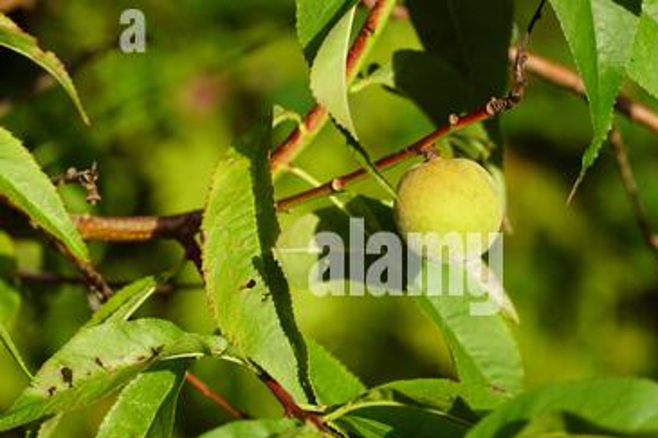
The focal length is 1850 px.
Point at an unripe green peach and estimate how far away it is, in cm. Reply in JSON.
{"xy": [447, 209], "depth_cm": 76.9}
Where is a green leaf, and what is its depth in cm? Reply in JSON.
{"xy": [624, 419], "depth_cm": 61.7}
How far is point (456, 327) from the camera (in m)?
0.837
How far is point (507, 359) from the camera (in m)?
0.830
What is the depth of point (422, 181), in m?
0.776
